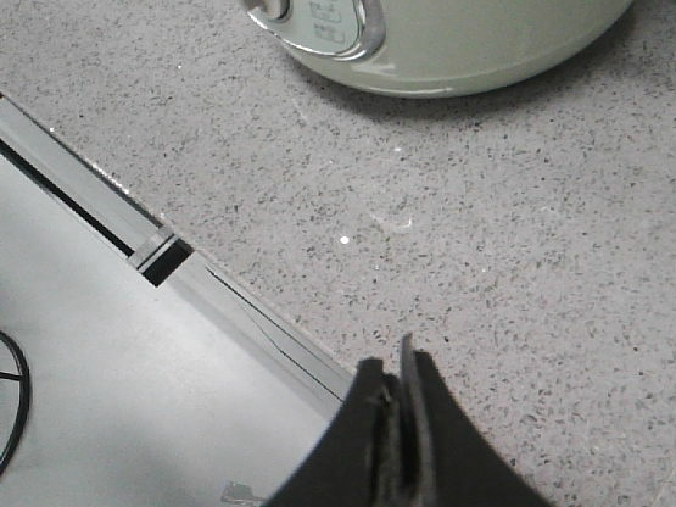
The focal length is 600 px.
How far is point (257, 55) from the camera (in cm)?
39.4
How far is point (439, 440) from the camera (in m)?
0.082
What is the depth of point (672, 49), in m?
0.346
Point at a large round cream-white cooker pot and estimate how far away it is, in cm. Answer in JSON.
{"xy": [398, 27], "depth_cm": 28.9}
